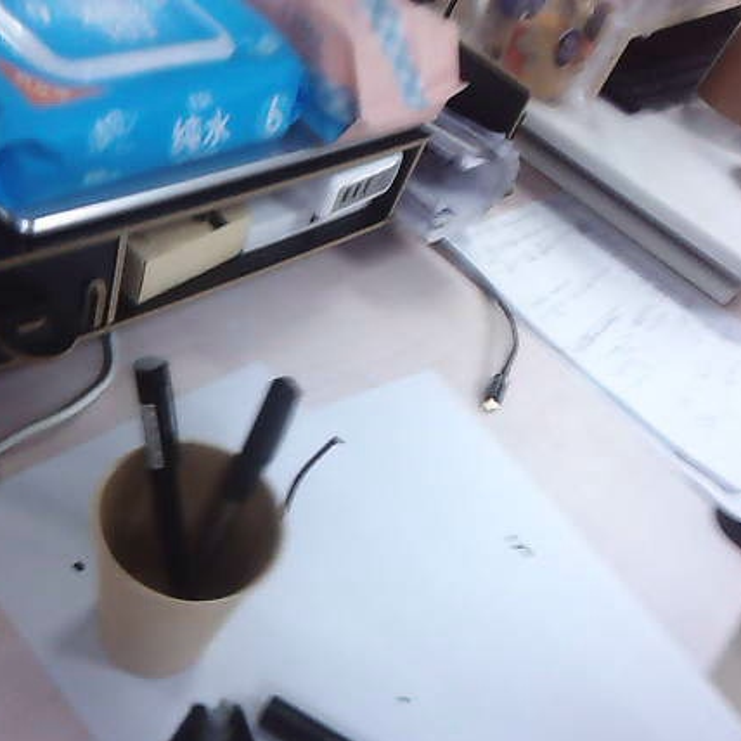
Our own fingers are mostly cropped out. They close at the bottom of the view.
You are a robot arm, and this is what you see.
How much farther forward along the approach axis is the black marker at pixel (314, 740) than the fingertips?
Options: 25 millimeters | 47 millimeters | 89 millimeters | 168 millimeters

168 millimeters

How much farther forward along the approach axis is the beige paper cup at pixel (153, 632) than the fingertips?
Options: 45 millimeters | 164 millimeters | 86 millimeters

164 millimeters

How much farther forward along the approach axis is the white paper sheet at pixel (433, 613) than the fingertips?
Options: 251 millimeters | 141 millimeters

251 millimeters

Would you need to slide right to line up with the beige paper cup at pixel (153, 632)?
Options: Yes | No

No

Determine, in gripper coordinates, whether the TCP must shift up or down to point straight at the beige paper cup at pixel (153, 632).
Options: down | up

down

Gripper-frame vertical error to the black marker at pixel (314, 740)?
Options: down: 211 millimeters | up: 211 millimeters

down: 211 millimeters

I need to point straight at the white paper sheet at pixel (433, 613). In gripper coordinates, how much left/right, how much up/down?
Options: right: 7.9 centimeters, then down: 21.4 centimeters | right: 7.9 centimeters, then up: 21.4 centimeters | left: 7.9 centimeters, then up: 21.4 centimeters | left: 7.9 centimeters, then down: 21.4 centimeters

right: 7.9 centimeters, then down: 21.4 centimeters

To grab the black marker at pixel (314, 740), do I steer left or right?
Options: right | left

right

